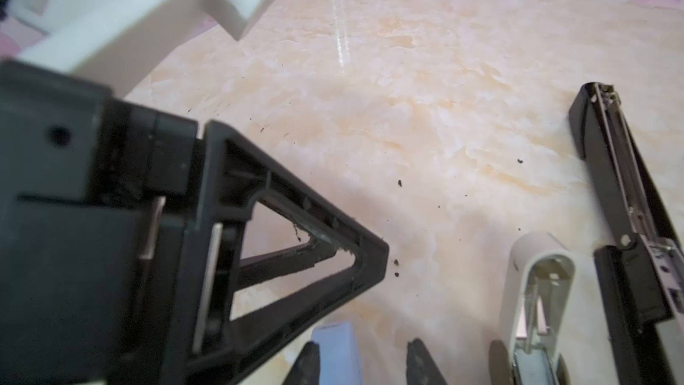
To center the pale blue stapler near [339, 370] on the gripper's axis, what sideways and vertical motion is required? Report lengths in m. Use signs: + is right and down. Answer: [-0.008, 0.039]
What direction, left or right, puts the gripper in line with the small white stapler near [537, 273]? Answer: right
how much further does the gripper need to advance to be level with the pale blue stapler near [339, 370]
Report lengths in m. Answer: 0.021
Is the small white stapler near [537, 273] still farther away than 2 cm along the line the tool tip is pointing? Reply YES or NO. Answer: YES
